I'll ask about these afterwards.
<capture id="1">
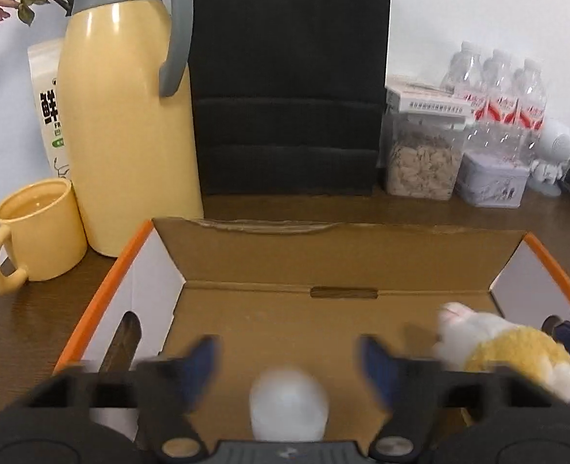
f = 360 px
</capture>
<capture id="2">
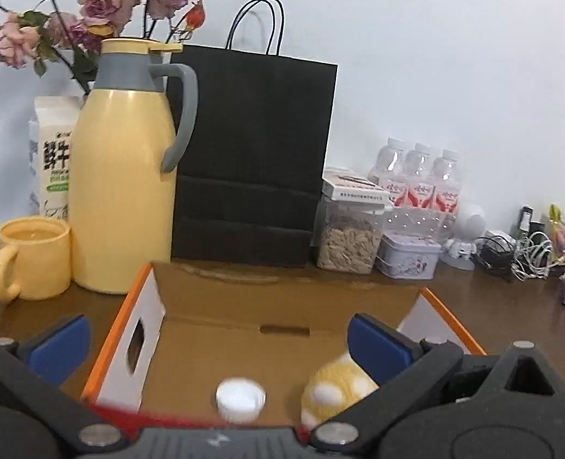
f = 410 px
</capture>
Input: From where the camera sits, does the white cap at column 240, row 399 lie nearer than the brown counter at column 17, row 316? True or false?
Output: True
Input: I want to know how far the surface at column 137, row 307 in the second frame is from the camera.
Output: 35.1 cm
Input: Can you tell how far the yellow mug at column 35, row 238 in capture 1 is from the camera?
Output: 29.9 cm
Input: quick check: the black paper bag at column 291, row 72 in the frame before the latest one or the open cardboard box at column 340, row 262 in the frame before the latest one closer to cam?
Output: The open cardboard box
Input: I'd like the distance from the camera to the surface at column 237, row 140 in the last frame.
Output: 60.0 cm
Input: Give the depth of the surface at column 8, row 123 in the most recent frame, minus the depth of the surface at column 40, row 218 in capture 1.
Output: 31.4 cm
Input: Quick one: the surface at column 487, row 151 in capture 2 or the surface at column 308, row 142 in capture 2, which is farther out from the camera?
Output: The surface at column 487, row 151 in capture 2
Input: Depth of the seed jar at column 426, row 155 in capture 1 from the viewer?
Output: 44.6 cm
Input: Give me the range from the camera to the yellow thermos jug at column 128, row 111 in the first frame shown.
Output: 28.8 cm
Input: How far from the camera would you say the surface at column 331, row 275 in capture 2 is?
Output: 65.9 cm
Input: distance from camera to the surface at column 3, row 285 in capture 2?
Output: 36.3 cm
